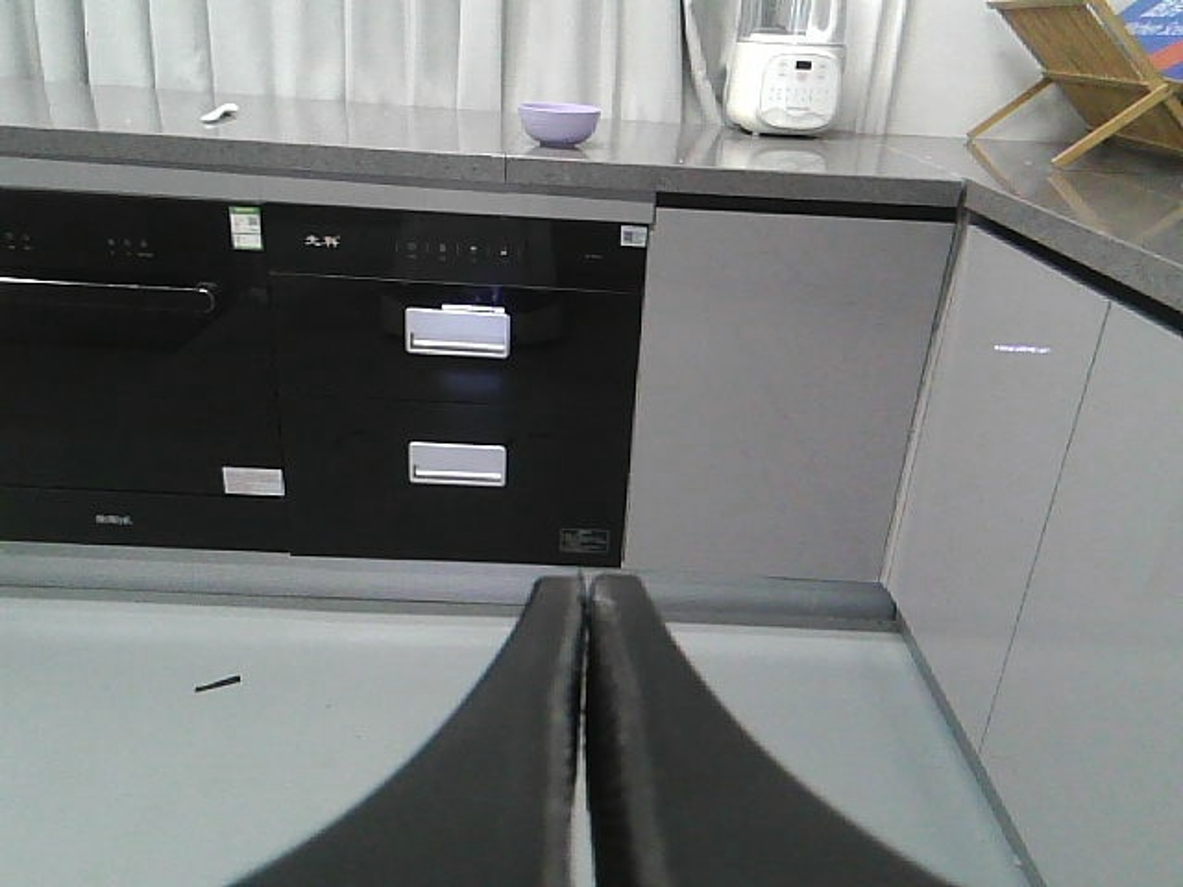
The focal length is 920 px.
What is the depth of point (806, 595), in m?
1.67
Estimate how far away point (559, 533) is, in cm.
161.3
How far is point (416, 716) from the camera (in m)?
1.41
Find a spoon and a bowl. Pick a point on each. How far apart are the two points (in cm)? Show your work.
Spoon: at (219, 113), depth ≈ 150.9 cm
Bowl: at (561, 122), depth ≈ 139.9 cm
Difference across the image ≈ 56.3 cm
Depth difference = 150.9 - 139.9 = 11.0 cm
Distance = √(difference across the image² + depth difference²) = √(56.3² + 11.0²) = 57.4 cm
